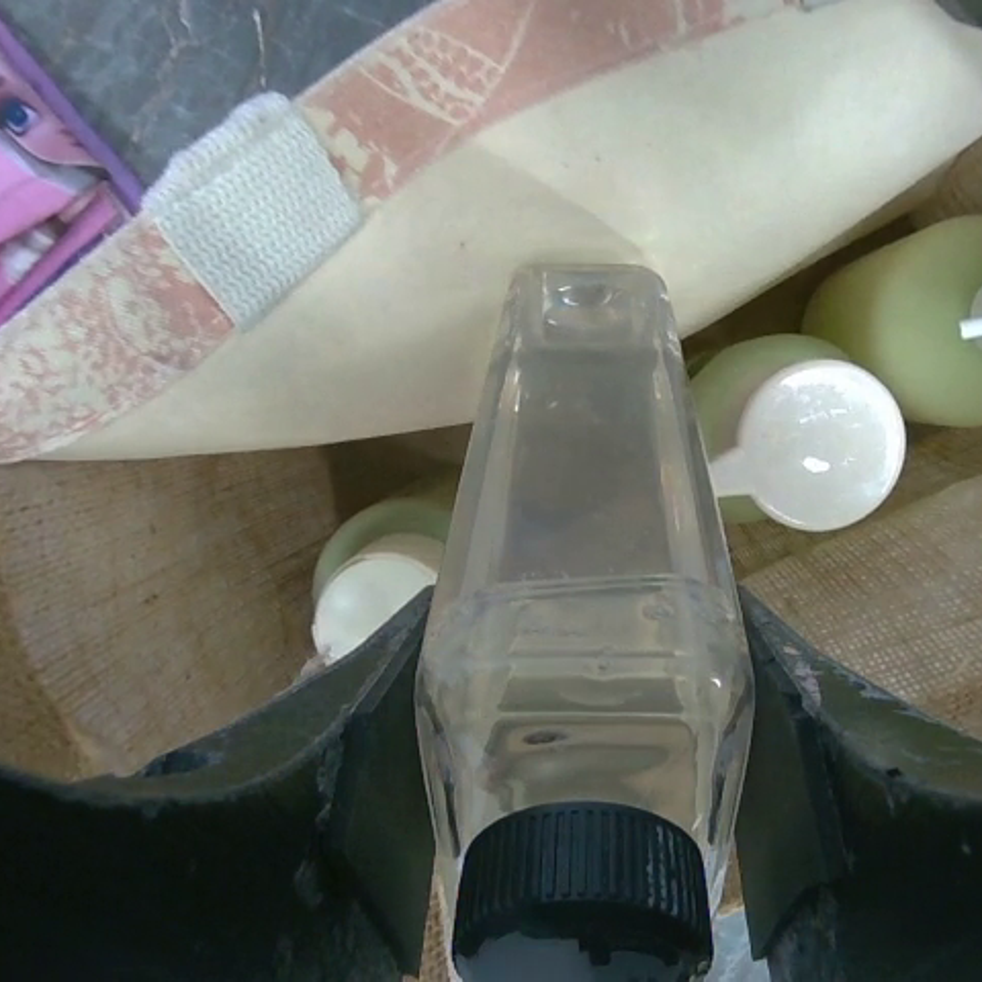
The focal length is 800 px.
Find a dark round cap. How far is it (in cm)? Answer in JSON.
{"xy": [594, 884], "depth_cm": 9.0}
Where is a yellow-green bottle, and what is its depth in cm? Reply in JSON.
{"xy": [970, 316], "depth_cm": 26.5}
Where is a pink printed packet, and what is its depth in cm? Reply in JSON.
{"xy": [29, 189], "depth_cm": 33.6}
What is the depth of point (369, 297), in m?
0.177
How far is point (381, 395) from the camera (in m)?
0.209
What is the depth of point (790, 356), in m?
0.258
